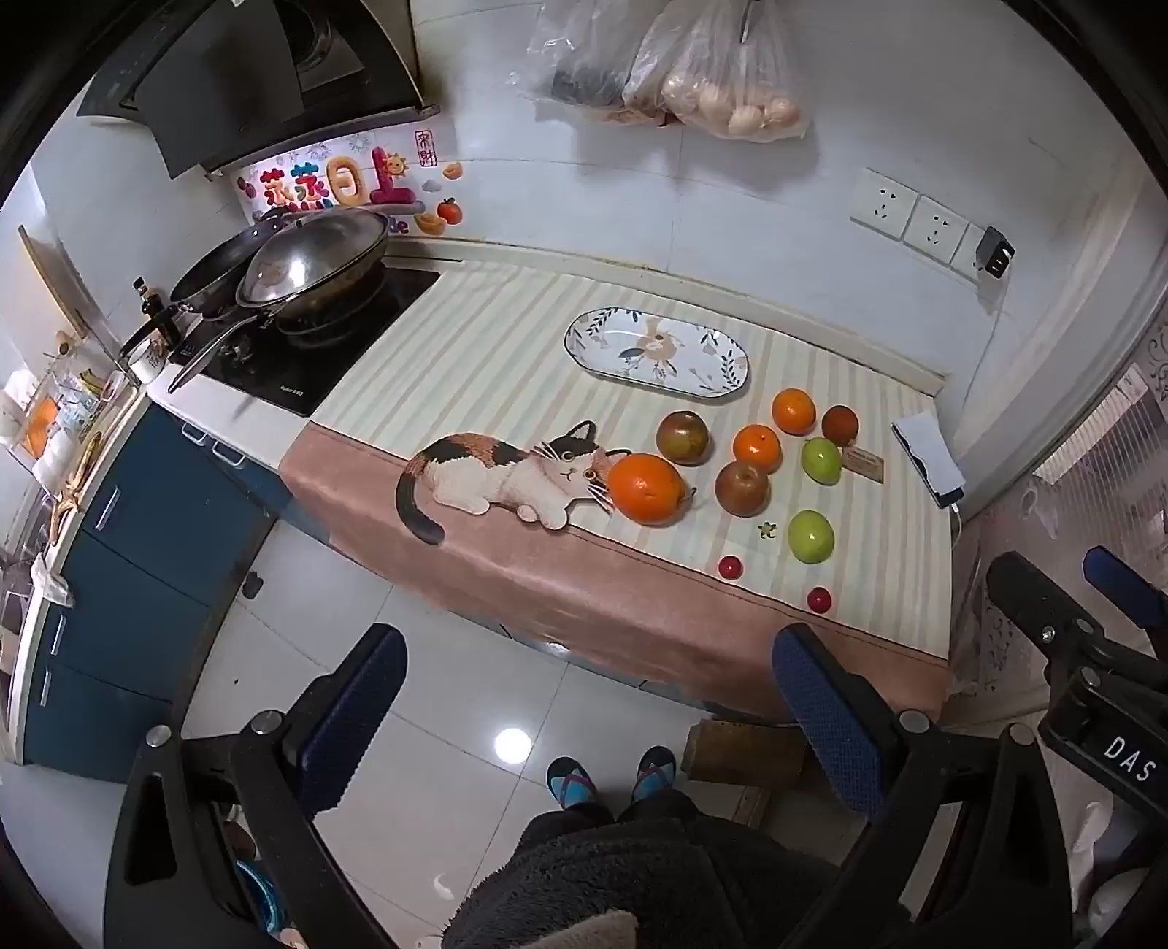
**Question:** Should I tell someone to clear more table space for the floral plate near column 666, row 354 than for the green apple near column 809, row 535?
[A] yes
[B] no
**Answer:** A

**Question:** Scrolling through this picture from its lower end, which of the wok near column 310, row 265 or the big orange near column 647, row 489 do you come across first?
[A] the big orange
[B] the wok
**Answer:** A

**Question:** If only a small saucer is free to put one down on, which would fit on it less easily, the green apple near column 809, row 535 or the floral plate near column 666, row 354?
[A] the green apple
[B] the floral plate
**Answer:** B

**Question:** Scanning the photo from top to bottom, which of the big orange near column 647, row 489 or the wok near column 310, row 265 would you reach first?
[A] the wok
[B] the big orange
**Answer:** A

**Question:** Which direction, left or right, in the image should the big orange near column 647, row 489 be carried to place it onto the wok near column 310, row 265?
[A] right
[B] left
**Answer:** B

**Question:** Suppose a robot must pull the wok near column 310, row 265, not push it, so it lines up with the image centre. Which side of the wok near column 310, row 265 should the gripper hold, left or right?
[A] left
[B] right
**Answer:** B

